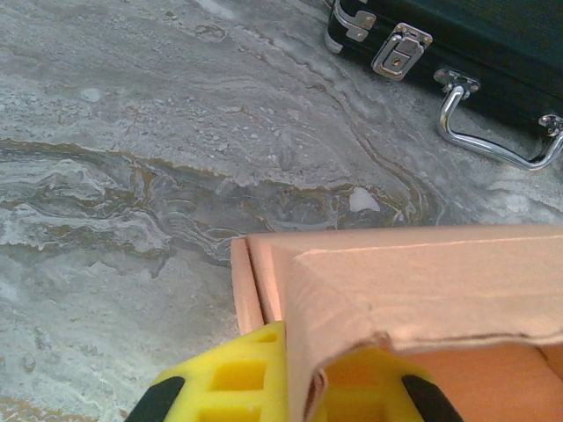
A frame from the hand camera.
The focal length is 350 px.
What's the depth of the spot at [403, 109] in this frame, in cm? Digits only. 26.8
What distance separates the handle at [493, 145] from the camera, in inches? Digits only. 10.4
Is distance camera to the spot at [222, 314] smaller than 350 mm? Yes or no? Yes.
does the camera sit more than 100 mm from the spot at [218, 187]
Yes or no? Yes.
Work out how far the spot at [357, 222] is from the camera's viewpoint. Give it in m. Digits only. 0.221
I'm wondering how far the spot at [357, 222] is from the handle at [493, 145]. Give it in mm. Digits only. 134
